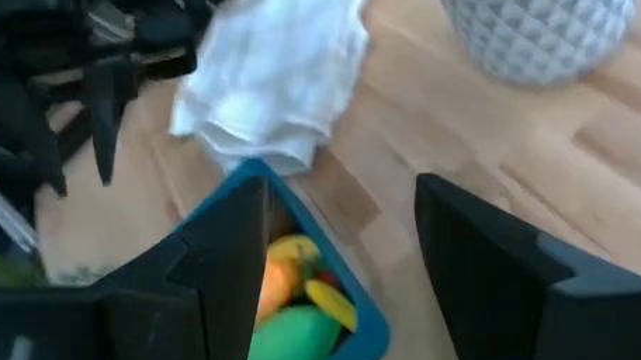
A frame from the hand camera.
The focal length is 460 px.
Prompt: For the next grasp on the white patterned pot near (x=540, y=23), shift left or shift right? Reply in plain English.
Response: To grasp the white patterned pot near (x=540, y=23), the jaws have to slide right.

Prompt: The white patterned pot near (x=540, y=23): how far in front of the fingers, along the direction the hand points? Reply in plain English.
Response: Along where the gripper points, the separation between its tips and the white patterned pot near (x=540, y=23) is 20.6 cm.

